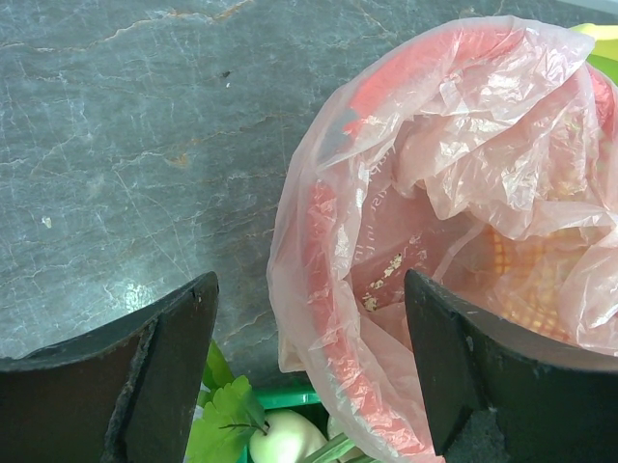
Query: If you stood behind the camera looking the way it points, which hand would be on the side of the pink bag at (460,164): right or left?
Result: right
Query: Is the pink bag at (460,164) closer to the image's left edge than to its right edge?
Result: no
